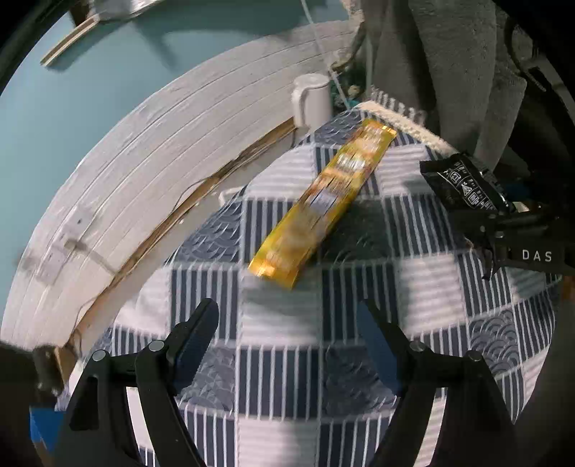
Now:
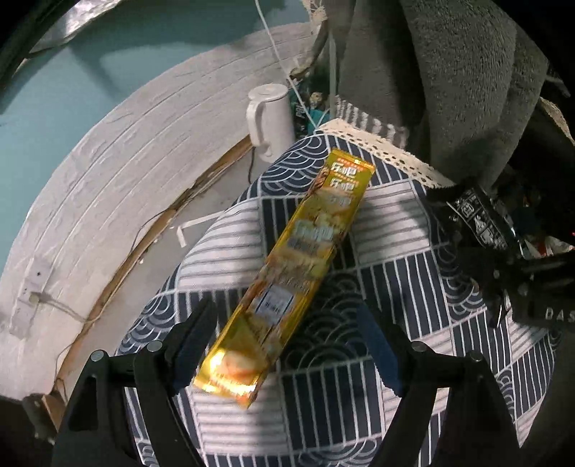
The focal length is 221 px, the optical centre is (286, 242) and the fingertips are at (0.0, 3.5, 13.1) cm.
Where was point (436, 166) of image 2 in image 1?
[445, 138]
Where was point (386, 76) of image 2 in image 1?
[409, 72]
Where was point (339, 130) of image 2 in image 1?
[371, 108]
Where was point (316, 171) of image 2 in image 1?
[353, 131]
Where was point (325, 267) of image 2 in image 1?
[357, 190]
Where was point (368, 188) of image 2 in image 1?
[390, 147]
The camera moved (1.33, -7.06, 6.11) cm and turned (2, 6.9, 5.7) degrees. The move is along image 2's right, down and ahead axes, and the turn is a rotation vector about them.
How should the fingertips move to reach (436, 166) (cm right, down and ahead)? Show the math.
Match in image 1: (445, 138)
Lens distortion: too large to triangulate
Estimated depth: about 18.4 cm
Right of the camera: about 15.8 cm
Down from the camera: about -8.1 cm
Offset = (right, down, depth) - fingertips = (15.8, -8.1, 18.4) - (0.0, 3.5, 13.1) = (15.8, -11.6, 5.3) cm
Is that point where the fingertips would close? no
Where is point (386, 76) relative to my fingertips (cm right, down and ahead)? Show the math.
Match in image 1: (409, 72)
Lens distortion: too large to triangulate
Estimated depth: about 16.8 cm
Right of the camera: about 10.7 cm
Down from the camera: about -17.7 cm
Offset = (right, down, depth) - fingertips = (10.7, -17.7, 16.8) - (0.0, 3.5, 13.1) = (10.7, -21.2, 3.7) cm
Is that point where the fingertips would close? no
